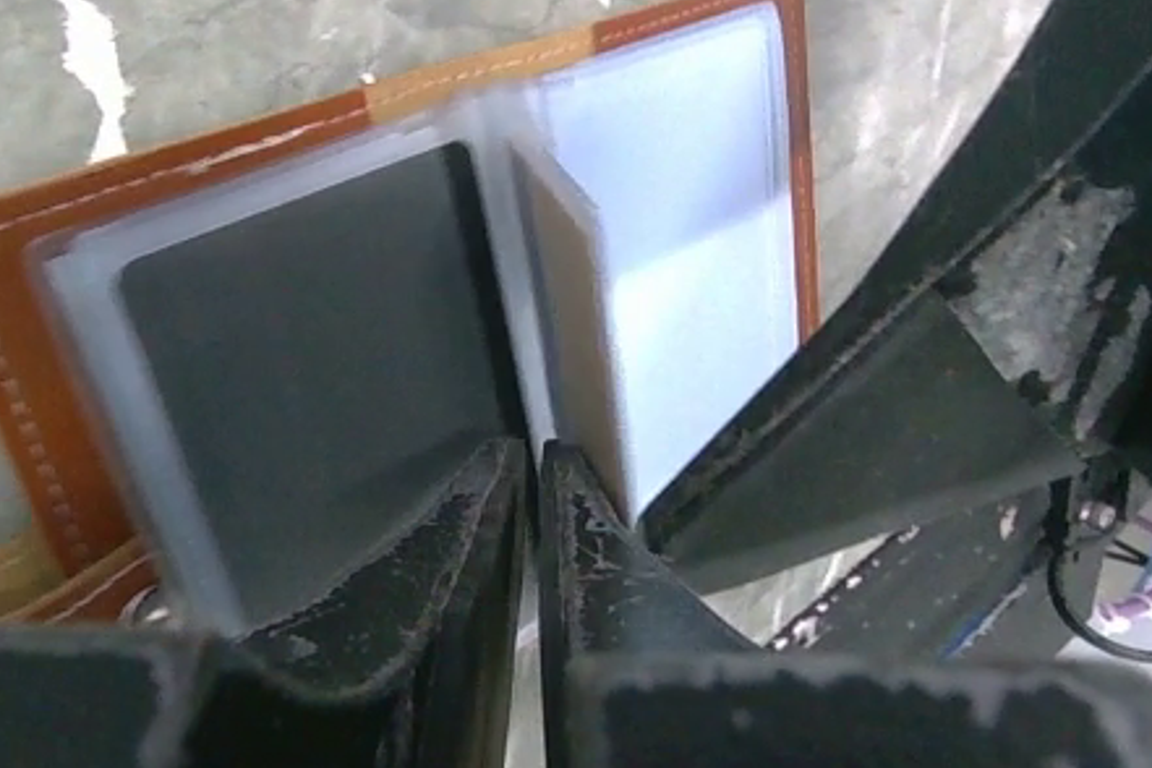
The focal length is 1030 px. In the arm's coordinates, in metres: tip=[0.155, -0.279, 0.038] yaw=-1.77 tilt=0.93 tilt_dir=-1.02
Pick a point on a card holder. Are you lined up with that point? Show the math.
Card holder: pixel (1, 335)
Spot straight below the gripper: (581, 470)
Offset right in the picture ≈ -0.065 m
Offset up in the picture ≈ 0.027 m
Picture right, in the arm's axes = (cos(yaw), sin(yaw)) = (cos(-1.77), sin(-1.77)) = (-0.198, -0.980)
Picture up, in the arm's axes = (-sin(yaw), cos(yaw)) = (0.980, -0.198)
Move = offset right × picture right + offset up × picture up = -0.065 × (-0.198, -0.980) + 0.027 × (0.980, -0.198) = (0.039, 0.058) m
Goal = tip + move = (0.155, -0.279) + (0.039, 0.058) = (0.194, -0.221) m
Distance to move = √(0.039² + 0.058²) = 0.070 m
Lined up (within 0.02 m)? 0.070 ≥ 0.02, so no
